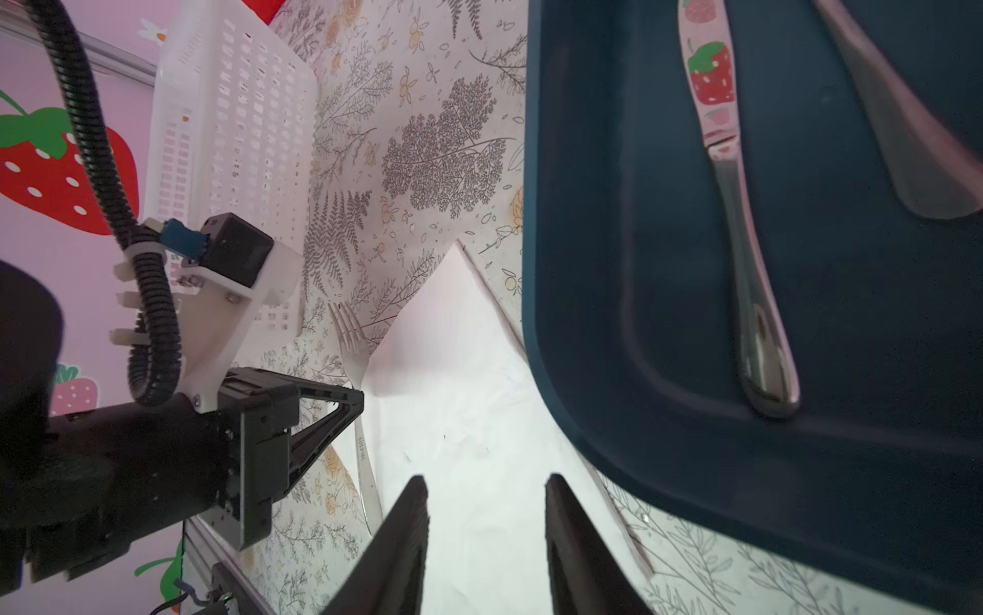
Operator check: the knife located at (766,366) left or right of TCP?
right

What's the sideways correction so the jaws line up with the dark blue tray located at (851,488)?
10.0 cm right

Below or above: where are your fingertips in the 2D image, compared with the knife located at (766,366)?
below

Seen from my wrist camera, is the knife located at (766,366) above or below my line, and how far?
1.2 cm up

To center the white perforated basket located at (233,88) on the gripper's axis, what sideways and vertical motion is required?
21.1 cm left / 10.6 cm up

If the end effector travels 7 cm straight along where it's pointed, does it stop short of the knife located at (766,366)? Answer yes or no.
no

